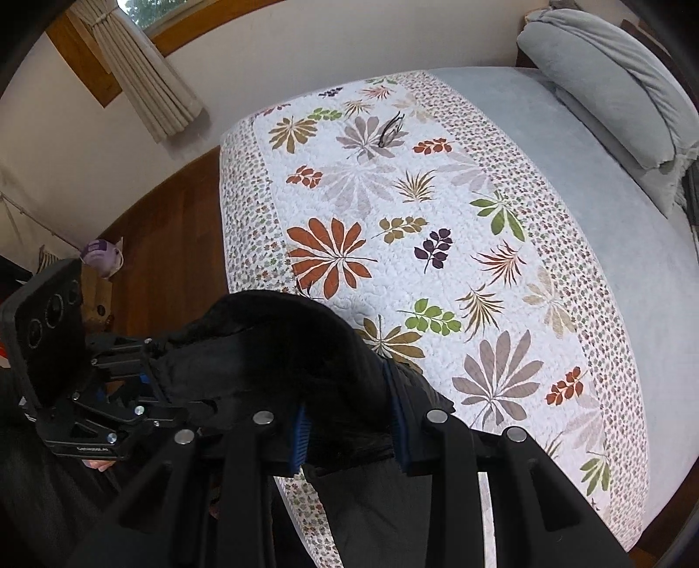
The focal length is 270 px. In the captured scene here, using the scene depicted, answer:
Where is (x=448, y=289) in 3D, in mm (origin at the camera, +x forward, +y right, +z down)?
(457, 177, -15)

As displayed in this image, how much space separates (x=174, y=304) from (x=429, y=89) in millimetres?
1396

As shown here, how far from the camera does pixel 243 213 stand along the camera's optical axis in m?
0.56

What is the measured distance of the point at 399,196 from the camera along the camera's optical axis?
52.1cm

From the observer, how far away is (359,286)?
472 mm

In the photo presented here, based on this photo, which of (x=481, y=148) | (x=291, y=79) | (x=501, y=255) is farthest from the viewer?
(x=291, y=79)

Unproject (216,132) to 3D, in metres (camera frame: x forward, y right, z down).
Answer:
(1.098, -0.707, -0.877)

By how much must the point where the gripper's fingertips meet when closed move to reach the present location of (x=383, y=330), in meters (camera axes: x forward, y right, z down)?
(0.316, 0.056, 0.018)

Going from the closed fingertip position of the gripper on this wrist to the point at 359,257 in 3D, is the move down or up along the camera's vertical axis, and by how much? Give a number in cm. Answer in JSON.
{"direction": "up", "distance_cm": 11.1}

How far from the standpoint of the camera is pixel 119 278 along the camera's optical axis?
50.13 inches

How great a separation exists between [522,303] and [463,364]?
0.556 feet

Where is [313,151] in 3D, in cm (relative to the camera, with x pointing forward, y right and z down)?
(57.4, -8.6, -35.2)

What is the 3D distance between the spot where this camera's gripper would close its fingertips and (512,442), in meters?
0.08

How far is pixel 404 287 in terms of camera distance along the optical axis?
1.524 ft

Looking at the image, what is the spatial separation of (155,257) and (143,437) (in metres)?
1.56

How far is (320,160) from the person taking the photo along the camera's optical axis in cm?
56.1

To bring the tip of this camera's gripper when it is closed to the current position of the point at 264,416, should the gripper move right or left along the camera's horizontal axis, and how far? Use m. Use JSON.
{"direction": "left", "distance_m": 0.029}

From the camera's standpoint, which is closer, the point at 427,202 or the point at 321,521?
the point at 321,521

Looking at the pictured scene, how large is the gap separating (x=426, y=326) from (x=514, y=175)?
1.424ft

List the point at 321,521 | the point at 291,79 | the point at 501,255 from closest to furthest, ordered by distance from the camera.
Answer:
the point at 321,521
the point at 501,255
the point at 291,79

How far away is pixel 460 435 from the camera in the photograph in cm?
6.5

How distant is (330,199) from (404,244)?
18.0 cm

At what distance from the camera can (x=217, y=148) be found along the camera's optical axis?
1.19 m

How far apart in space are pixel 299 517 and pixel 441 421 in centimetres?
49.0

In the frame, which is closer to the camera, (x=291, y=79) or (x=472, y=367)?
(x=472, y=367)

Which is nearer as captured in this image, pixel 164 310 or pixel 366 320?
pixel 366 320

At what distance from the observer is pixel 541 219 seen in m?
0.47
